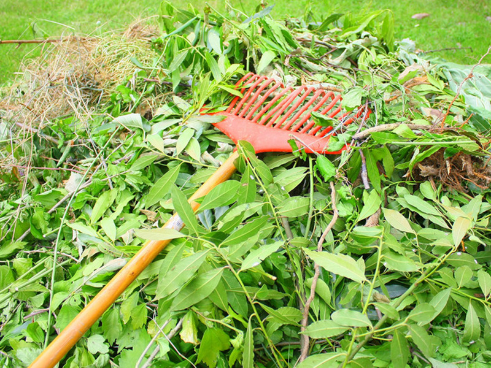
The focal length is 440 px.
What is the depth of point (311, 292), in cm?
91.7
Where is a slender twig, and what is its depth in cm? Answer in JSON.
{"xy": [59, 236], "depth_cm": 106.0}
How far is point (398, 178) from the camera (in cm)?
109.0
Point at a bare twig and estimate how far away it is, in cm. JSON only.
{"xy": [316, 278], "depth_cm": 92.9}
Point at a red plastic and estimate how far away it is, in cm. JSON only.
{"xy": [283, 116], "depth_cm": 117.8}
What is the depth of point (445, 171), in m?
1.034
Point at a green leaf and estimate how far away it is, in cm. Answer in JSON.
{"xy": [337, 264], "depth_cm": 79.9}
